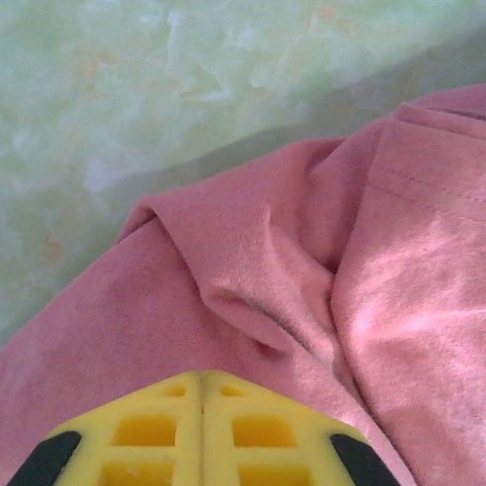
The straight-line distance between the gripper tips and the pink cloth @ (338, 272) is 7 centimeters.
